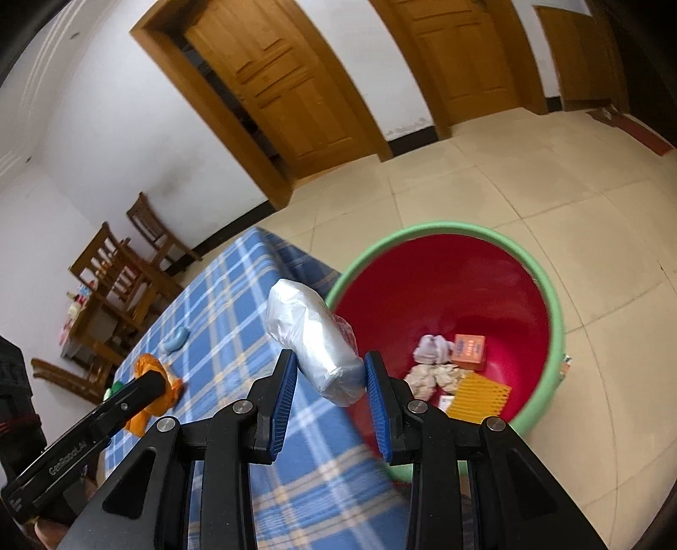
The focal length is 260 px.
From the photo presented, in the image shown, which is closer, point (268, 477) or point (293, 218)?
point (268, 477)

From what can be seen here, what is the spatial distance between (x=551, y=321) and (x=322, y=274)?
509 millimetres

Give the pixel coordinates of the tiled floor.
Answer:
(550, 190)

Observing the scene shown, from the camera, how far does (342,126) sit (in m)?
1.677

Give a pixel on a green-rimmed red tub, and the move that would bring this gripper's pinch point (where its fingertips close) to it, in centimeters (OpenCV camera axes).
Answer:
(550, 296), offset (16.6, -3.1, 2.0)

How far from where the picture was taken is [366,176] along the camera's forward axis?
1.620 m

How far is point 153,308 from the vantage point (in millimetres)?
1768

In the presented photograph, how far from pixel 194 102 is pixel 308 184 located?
1.159 meters

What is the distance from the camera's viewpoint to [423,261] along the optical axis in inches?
11.67

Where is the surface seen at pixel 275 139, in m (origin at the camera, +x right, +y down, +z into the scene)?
(-0.480, -1.264, 1.905)

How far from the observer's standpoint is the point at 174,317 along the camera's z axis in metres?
0.448

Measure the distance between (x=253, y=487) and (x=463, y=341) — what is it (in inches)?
13.67

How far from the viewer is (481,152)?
1179 mm

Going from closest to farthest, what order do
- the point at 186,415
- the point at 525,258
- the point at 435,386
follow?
the point at 525,258
the point at 186,415
the point at 435,386

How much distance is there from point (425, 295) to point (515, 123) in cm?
182.2

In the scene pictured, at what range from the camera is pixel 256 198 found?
1934 millimetres

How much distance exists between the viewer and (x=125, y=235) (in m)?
2.148

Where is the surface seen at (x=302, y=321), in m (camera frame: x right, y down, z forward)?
(-0.014, 0.015, 0.124)
